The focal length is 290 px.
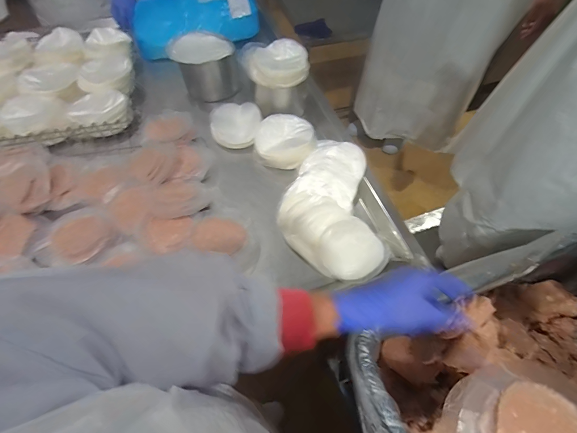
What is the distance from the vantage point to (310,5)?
5.512 feet

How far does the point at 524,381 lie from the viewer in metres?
0.28

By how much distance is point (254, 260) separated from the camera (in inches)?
20.72

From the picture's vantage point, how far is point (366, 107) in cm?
153.4

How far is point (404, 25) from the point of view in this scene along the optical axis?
118.7 centimetres

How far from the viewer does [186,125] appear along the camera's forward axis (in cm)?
65.8

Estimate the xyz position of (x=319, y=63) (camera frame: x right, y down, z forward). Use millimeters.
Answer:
(224, -1121, 2123)

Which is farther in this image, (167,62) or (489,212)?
(167,62)

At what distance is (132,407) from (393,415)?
33.1 cm

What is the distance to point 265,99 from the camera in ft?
2.36

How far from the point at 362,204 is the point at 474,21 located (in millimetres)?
970

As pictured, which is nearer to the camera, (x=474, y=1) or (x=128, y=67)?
(x=128, y=67)

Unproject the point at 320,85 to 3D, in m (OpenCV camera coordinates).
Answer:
(0.250, -1.034, 2.293)

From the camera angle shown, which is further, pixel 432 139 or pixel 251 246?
pixel 432 139

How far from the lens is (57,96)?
2.282 ft

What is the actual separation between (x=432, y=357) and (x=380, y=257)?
6.96 inches

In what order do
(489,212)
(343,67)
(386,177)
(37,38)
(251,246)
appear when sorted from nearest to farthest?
(251,246) < (489,212) < (37,38) < (386,177) < (343,67)

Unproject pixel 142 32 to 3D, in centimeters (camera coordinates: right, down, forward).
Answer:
(-43.9, -55.5, 87.5)

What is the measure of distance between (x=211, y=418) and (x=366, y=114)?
157.0cm

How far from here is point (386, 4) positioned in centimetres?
123.5

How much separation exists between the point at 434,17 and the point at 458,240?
0.88 metres

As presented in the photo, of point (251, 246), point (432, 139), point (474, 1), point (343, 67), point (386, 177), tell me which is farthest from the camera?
point (343, 67)

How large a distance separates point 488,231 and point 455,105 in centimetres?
80.9
